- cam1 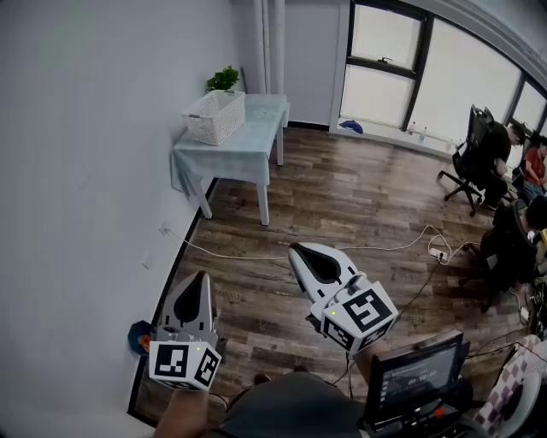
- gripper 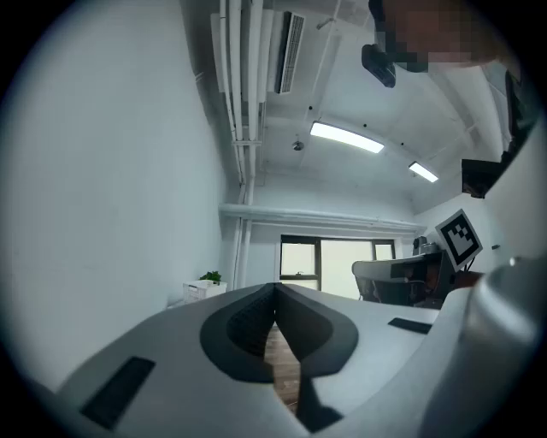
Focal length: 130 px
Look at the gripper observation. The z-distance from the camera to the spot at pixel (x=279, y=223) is 262 centimeters.
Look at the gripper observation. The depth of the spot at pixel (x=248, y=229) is 232 centimeters.
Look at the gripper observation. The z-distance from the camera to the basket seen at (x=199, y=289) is 83 centimeters.
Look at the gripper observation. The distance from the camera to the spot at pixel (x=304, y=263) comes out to 274 centimeters.
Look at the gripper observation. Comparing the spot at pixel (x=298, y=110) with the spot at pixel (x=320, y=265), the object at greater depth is the spot at pixel (x=320, y=265).
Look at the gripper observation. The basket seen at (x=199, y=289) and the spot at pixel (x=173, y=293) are 35 centimeters apart.
